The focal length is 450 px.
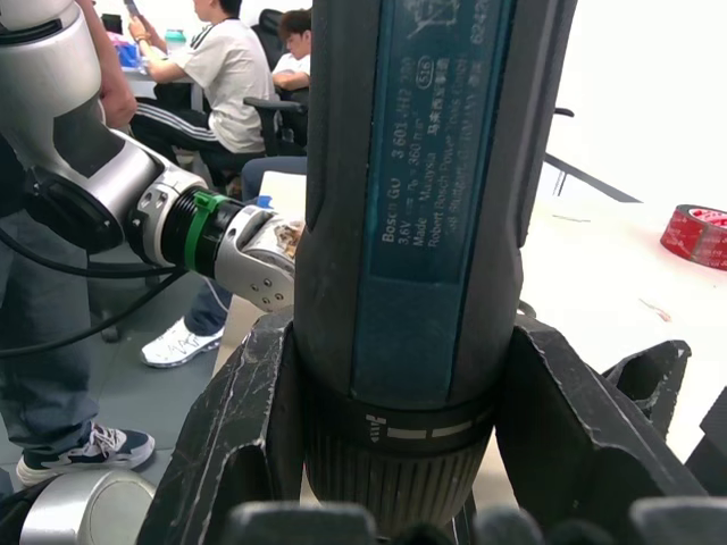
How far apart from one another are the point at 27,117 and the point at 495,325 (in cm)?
27.2

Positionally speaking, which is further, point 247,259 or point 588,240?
point 588,240

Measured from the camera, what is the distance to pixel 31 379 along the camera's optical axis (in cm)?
77.2

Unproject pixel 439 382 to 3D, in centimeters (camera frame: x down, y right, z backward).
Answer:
(1.7, 1.1, -6.8)

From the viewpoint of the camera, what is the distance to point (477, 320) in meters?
0.07

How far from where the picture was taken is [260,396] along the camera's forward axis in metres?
0.06

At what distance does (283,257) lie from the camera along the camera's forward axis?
26.7cm

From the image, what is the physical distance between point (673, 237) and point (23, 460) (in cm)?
120.2

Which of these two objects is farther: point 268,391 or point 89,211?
point 89,211

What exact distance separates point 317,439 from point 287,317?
2.3cm

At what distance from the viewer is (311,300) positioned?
6.9 cm

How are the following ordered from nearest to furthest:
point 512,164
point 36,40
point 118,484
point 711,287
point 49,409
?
point 512,164, point 36,40, point 118,484, point 711,287, point 49,409

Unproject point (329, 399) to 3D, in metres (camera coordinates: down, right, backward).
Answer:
(0.021, -0.006, -0.073)

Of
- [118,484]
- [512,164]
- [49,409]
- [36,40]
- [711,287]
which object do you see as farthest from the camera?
[49,409]

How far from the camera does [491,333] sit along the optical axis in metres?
0.07

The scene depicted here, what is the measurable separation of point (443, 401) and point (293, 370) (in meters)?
0.03

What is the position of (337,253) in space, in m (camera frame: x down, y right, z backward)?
(-0.002, -0.004, -0.064)

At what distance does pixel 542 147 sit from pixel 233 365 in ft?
0.18

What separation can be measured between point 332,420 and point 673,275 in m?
0.58

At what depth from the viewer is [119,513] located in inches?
11.77

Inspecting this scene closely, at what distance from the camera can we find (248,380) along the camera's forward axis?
6.4 cm

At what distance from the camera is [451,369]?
0.07 m
